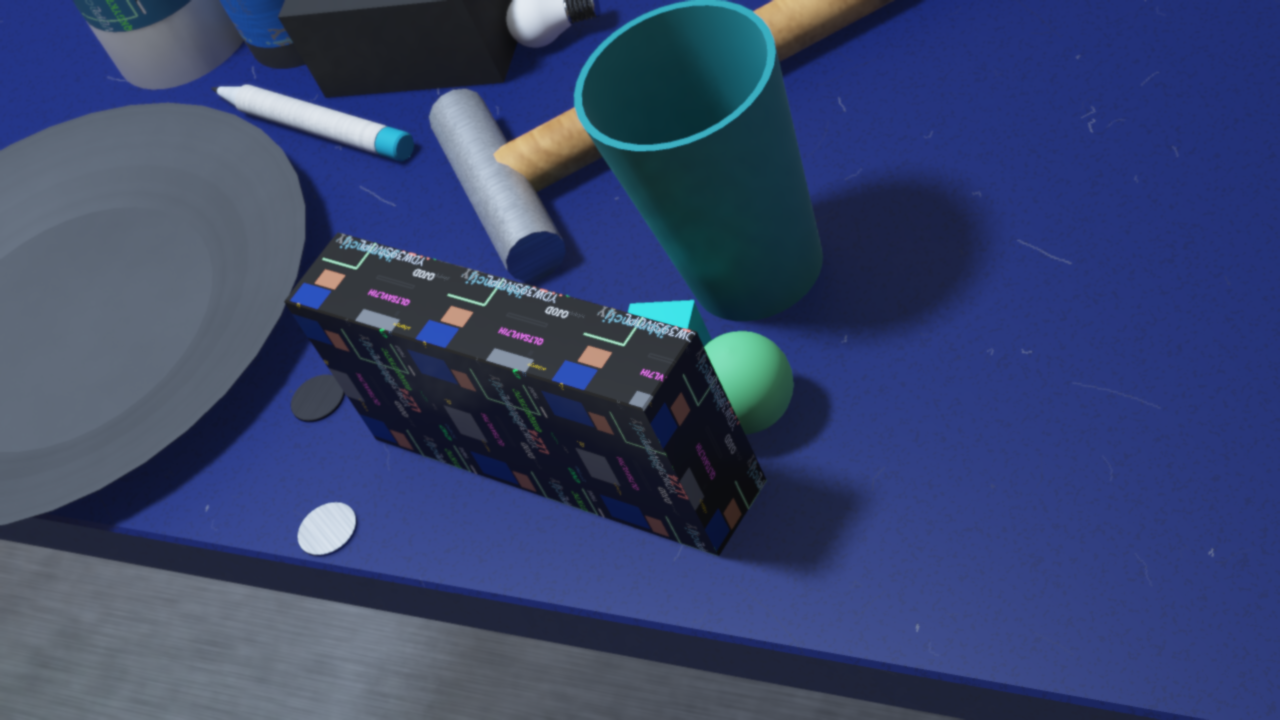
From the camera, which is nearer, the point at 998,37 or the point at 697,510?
the point at 697,510

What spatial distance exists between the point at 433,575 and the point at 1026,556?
0.234m

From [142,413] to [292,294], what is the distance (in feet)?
0.476

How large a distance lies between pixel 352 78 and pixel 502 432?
0.285 m

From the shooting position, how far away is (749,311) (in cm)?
92.5

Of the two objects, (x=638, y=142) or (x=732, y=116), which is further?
(x=638, y=142)

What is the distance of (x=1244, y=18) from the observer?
3.115ft

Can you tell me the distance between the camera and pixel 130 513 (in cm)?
97.5

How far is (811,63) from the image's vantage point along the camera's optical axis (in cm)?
101.7

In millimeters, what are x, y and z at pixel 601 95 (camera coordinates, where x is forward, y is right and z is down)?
(891, -15, -102)

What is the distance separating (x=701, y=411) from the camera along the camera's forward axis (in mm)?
825

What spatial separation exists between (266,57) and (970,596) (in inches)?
19.64

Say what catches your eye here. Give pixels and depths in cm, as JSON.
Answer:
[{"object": "coin", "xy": [327, 529], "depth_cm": 93.0}, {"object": "marker", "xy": [320, 121], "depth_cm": 108.2}]

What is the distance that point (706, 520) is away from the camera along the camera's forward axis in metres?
0.846

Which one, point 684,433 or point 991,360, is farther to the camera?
point 991,360

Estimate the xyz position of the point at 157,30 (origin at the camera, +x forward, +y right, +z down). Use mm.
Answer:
(1130, -237, -162)

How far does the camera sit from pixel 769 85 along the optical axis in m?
0.849

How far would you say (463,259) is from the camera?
3.309 feet
